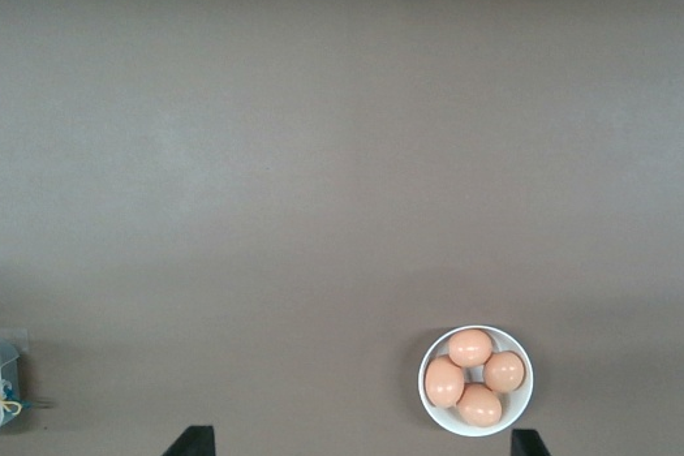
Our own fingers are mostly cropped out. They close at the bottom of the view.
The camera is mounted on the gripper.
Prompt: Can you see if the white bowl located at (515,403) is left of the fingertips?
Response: no

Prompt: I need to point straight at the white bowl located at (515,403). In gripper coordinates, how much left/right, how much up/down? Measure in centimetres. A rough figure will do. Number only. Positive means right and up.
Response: (14, -14)

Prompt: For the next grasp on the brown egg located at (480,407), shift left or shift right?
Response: right

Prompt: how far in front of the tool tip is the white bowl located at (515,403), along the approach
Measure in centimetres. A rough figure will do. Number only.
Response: 36

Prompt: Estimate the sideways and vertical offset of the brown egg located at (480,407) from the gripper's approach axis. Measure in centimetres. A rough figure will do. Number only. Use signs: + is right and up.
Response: (10, -14)

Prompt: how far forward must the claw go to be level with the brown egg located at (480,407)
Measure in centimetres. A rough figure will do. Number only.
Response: 34

